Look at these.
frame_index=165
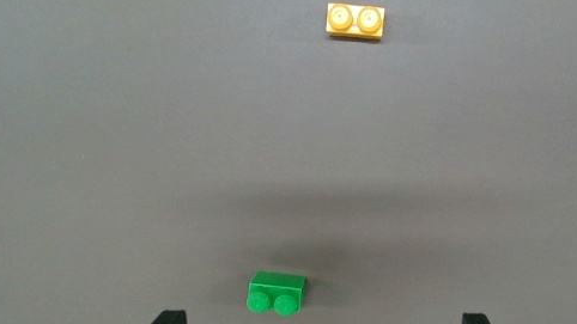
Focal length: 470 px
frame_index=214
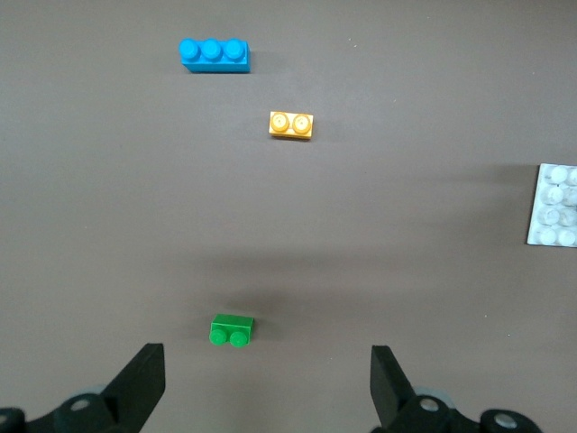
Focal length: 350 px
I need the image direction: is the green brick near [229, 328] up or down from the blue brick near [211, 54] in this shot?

down

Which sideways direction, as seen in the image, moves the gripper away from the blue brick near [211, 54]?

right

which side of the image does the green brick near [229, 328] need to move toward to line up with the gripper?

right

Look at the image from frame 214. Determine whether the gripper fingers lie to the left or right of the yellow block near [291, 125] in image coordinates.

left

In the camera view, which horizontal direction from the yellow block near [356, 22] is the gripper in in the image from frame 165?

left

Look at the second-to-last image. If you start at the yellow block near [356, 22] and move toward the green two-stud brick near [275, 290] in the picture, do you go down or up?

down

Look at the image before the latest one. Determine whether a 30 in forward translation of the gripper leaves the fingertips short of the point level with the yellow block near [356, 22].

no

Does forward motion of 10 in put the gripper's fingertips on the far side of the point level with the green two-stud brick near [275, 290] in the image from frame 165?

no

